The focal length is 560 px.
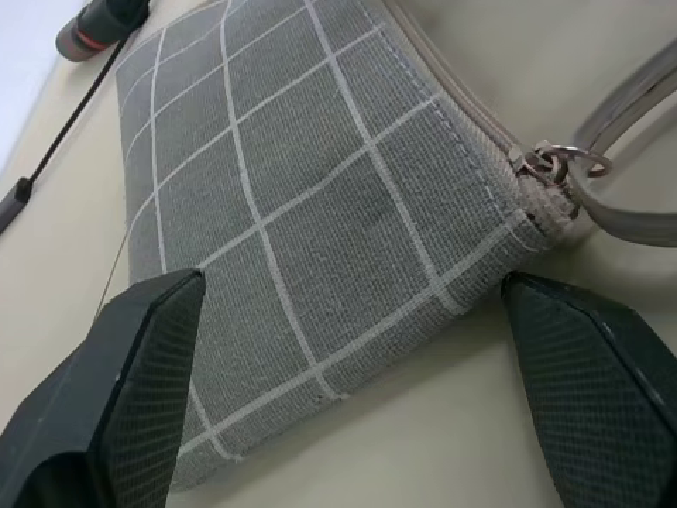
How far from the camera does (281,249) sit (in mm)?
127

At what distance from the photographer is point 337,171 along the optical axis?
0.12 meters

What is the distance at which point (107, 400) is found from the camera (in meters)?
0.06

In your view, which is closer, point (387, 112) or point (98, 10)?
point (387, 112)

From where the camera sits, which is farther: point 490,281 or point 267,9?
point 267,9

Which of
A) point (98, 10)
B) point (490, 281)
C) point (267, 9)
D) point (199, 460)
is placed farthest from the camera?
point (98, 10)

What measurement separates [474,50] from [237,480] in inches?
4.62

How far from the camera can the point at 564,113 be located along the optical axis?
0.353 feet

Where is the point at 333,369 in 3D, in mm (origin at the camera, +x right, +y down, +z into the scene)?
(-1, 24, 115)

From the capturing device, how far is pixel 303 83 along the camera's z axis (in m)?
0.14

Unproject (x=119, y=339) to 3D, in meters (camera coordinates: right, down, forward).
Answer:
(-0.028, 0.011, 0.069)

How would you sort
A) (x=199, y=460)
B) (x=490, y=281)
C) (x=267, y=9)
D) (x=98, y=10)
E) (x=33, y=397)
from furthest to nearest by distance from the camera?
1. (x=98, y=10)
2. (x=267, y=9)
3. (x=199, y=460)
4. (x=490, y=281)
5. (x=33, y=397)

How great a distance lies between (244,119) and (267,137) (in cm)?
1.6

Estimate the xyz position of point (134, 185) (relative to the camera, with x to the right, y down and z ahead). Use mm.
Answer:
(-70, -24, 188)

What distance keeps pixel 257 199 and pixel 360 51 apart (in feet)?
0.15

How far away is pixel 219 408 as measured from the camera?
127 millimetres

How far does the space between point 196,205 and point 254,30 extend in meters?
0.06

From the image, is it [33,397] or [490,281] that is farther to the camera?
[490,281]

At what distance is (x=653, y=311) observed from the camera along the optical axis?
87 millimetres

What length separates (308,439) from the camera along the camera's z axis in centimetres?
12.0

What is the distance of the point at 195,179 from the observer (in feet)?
0.53

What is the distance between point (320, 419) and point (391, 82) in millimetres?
75

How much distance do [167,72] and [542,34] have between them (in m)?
0.14
